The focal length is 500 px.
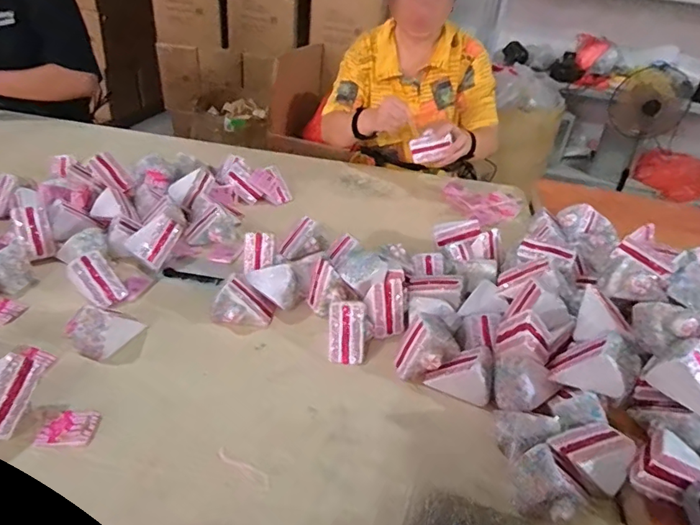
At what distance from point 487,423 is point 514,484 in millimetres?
87

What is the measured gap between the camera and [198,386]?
2.283 feet

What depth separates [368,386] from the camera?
704 millimetres

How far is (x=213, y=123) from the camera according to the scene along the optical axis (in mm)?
2239

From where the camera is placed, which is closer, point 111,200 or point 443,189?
point 111,200

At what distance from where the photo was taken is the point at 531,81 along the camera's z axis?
8.507 ft

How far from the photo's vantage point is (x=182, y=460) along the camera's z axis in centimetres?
59.7

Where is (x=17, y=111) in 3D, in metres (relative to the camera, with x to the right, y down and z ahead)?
(-1.014, -0.460, 1.524)

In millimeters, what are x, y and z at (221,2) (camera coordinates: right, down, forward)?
(-606, -1225, 2358)

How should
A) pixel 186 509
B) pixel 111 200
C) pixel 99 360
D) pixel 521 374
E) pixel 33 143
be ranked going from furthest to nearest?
pixel 33 143 → pixel 111 200 → pixel 99 360 → pixel 521 374 → pixel 186 509

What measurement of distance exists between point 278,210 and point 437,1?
25.86 inches

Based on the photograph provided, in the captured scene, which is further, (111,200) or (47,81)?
(47,81)

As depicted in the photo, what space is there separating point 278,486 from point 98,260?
0.496 m

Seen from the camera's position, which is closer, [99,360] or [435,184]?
[99,360]

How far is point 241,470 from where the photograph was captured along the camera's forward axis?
59.1 cm

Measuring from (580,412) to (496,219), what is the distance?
0.636 meters

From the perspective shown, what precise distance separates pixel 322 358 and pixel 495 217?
63.8cm

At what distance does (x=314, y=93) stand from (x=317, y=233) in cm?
158.1

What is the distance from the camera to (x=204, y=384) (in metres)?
0.699

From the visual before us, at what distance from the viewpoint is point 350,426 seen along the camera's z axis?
0.645 m

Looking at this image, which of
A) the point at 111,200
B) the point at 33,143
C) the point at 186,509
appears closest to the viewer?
the point at 186,509

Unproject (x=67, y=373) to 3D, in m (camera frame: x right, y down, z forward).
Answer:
(-0.399, 0.156, 0.703)

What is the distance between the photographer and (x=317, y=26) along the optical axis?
235.7cm
